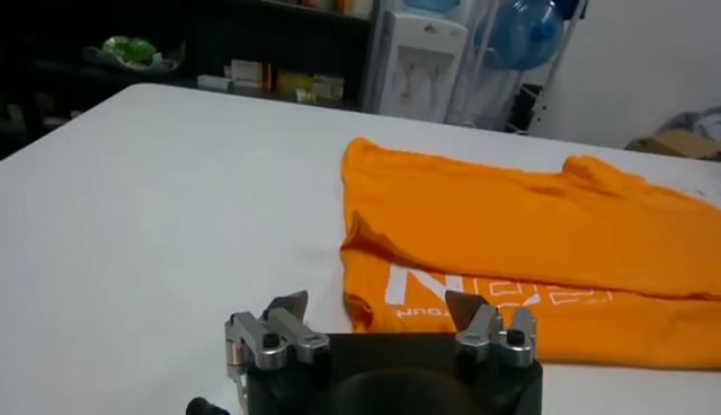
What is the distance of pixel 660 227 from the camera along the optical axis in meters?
0.428

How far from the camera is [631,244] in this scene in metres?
0.384

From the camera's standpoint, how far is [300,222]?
1.069ft

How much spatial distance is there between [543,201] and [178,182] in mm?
398

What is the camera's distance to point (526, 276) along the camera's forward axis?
306 mm

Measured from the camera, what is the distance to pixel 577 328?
0.869 feet

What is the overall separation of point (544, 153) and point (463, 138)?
0.132 m

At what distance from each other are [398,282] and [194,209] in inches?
7.25

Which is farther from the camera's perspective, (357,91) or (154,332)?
(357,91)

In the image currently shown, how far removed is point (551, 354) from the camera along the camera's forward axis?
9.50 inches

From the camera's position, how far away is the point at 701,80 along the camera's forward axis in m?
1.982

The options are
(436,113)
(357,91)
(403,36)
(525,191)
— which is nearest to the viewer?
(525,191)

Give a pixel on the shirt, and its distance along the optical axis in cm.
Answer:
(530, 241), 35.5 cm

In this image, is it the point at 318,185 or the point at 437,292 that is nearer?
the point at 437,292

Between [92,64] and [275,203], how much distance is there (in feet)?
5.595

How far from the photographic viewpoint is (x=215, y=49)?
1.722m

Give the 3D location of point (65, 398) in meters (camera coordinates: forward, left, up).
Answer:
(0.175, 0.142, -0.089)

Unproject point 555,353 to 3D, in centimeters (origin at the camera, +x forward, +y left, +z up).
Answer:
(24.2, -12.7, -9.4)
